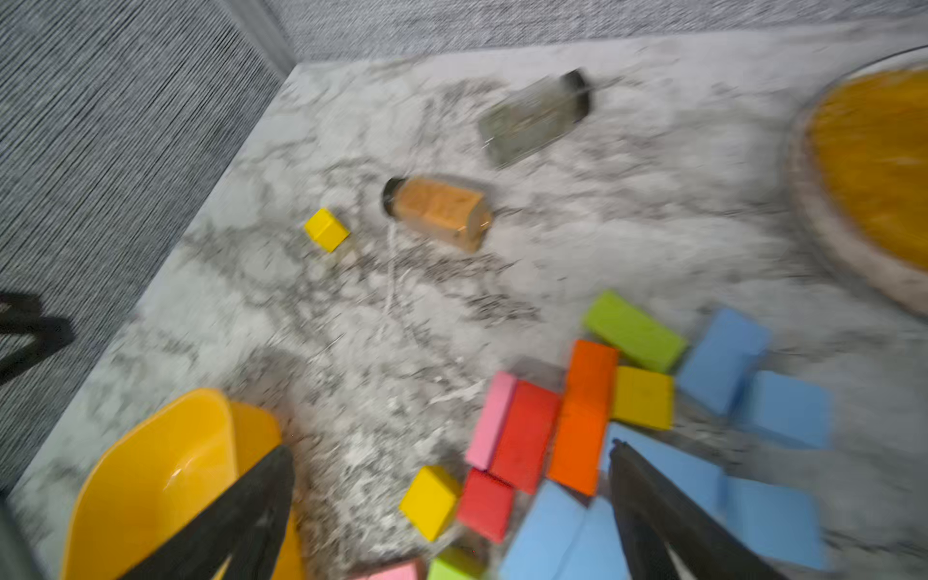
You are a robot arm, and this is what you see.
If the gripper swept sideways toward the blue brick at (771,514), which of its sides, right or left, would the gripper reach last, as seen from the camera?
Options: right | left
right
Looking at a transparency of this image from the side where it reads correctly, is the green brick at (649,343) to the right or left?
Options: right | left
right
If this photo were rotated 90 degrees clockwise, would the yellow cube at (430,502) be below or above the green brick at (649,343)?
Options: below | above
above
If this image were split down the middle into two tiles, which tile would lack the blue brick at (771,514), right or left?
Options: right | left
left
